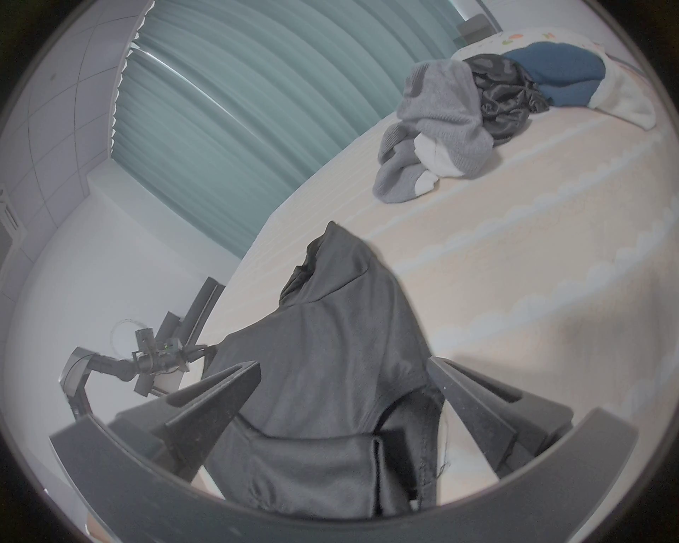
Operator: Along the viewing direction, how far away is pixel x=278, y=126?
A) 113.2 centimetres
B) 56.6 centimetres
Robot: A
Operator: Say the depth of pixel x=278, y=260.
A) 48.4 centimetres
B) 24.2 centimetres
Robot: A
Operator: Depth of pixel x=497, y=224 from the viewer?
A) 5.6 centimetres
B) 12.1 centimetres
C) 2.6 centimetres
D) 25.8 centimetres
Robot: B
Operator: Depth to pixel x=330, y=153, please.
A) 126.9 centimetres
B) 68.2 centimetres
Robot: A
